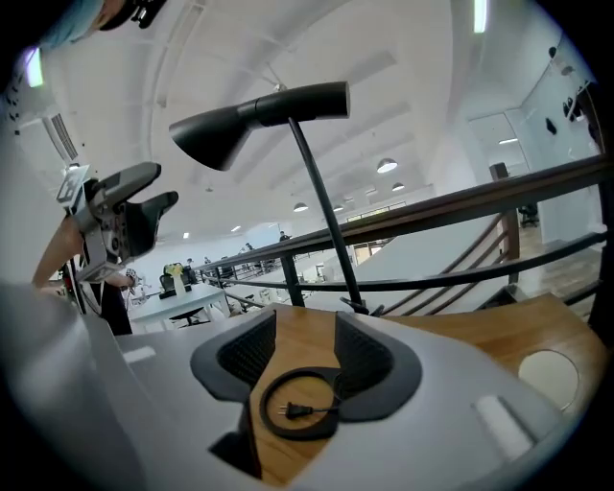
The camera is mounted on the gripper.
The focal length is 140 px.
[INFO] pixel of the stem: (330,221)
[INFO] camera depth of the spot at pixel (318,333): 39.7 cm
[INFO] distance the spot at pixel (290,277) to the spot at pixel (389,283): 47.3 cm
